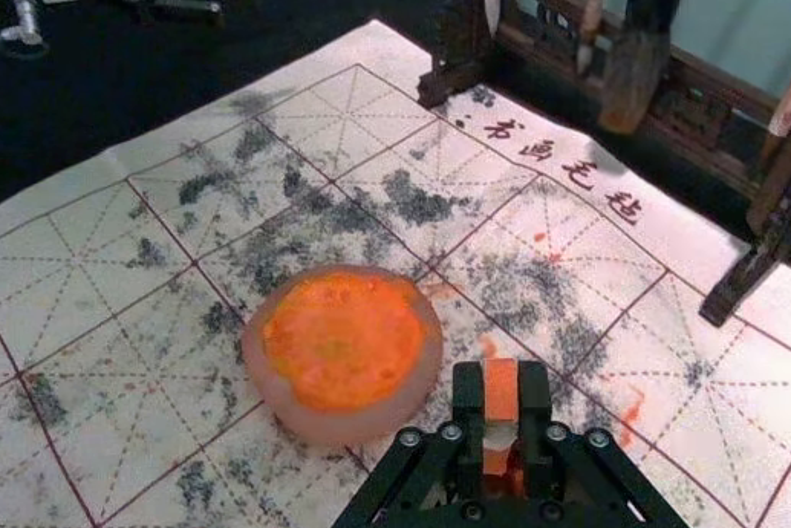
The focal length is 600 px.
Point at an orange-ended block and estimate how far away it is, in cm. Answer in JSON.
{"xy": [502, 369], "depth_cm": 16.1}
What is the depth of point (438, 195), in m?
0.394
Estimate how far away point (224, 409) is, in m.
0.294
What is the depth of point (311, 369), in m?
0.290
